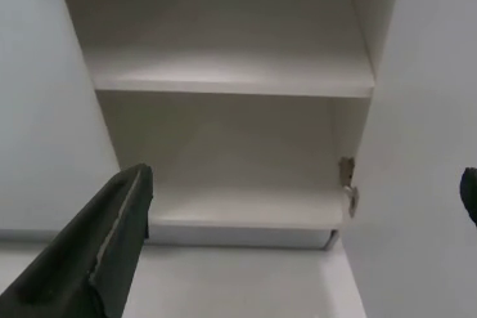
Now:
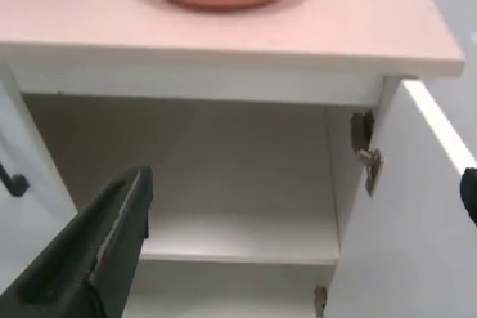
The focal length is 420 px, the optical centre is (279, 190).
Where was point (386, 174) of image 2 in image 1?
out of view
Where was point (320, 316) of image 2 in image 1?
[347, 184]
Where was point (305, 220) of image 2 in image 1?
[334, 56]
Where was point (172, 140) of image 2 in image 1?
out of view
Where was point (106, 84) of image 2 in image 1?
out of view
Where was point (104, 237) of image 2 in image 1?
on the gripper
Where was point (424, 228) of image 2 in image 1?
out of view
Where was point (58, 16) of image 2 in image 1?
out of view
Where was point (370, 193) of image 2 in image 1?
out of view
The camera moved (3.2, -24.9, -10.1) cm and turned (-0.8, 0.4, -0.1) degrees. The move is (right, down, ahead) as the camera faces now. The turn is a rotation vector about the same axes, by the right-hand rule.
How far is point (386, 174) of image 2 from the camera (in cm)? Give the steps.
Same point in image 1: out of view, so can't triangulate
Depth ≈ 42.9 cm
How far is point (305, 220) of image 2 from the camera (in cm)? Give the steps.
Same point in image 1: (334, 56)
Lens distortion: small
Corrected for the turn = (334, 56) rotated by (0.8, -0.4, 0.1) degrees = (332, 50)
Shift in y = 50 − 220 = -170 px
Pixels from centre = 50 − 190 = -140 px
Depth = (focal length × move down − pixels from centre × move ahead) ÷ shift = (420 × (-24.9) − (-140) × (-10.1)) ÷ (-170) = (-10458 − 1414) ÷ (-170) = -11872 ÷ (-170) = 69.8 cm
